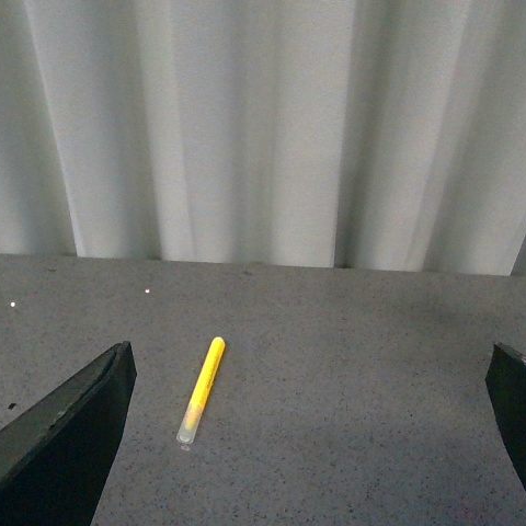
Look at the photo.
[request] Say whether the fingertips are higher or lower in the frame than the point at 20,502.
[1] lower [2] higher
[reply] [2]
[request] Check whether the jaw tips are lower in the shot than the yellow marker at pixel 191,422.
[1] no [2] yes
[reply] [1]
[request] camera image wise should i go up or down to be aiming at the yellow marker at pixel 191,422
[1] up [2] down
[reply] [2]
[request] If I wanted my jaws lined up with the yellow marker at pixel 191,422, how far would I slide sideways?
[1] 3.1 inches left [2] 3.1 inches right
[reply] [1]
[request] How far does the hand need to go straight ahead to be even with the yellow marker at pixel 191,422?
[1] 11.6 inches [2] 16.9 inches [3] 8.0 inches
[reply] [3]
